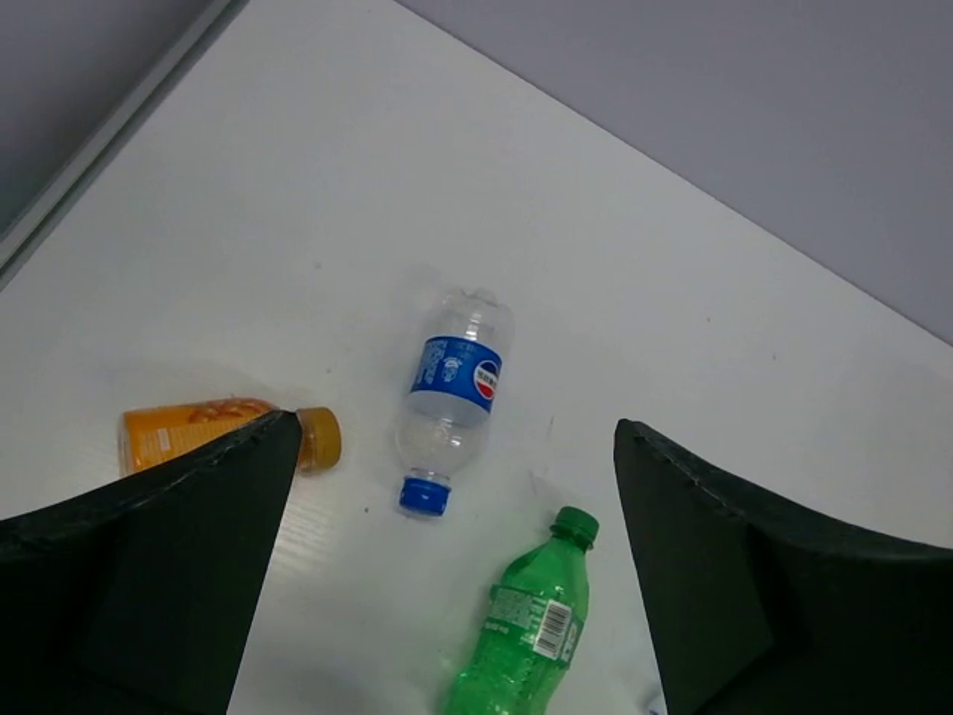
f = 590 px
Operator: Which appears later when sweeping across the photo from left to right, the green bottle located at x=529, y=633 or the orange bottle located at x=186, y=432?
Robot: The green bottle.
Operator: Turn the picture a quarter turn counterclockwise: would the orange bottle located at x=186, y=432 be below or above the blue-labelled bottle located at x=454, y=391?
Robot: Below.
